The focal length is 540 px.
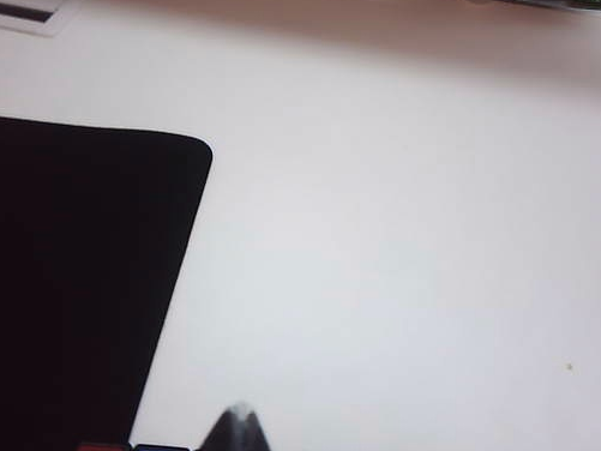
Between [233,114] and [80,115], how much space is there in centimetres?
9.9

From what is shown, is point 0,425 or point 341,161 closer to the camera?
point 0,425

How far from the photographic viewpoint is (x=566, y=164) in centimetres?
34.3

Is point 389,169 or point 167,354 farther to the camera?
point 389,169

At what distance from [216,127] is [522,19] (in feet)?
0.88

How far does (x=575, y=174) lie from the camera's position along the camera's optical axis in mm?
338

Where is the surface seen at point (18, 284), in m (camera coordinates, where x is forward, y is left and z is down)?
(0.275, 0.142, 0.030)

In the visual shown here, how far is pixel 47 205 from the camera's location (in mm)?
305

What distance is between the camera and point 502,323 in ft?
0.91

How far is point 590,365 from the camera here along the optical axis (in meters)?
0.27

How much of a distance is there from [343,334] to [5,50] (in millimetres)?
318

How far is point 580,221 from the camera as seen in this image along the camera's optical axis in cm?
31.7

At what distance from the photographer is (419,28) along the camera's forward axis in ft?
1.40

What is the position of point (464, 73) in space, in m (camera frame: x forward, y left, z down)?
(0.393, -0.119, -0.110)

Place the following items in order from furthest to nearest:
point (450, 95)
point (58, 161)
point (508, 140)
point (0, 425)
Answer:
1. point (450, 95)
2. point (508, 140)
3. point (58, 161)
4. point (0, 425)

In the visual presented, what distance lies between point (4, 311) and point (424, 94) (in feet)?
0.95

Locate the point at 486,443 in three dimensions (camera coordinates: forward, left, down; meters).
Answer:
(0.243, -0.080, 0.094)

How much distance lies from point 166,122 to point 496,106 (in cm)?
22.3

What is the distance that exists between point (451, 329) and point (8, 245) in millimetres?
233

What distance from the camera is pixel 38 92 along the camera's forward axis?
36.3 centimetres

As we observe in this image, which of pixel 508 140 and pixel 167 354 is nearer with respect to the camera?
pixel 167 354

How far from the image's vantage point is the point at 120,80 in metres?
0.37

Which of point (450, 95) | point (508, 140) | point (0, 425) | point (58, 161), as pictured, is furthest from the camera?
point (450, 95)
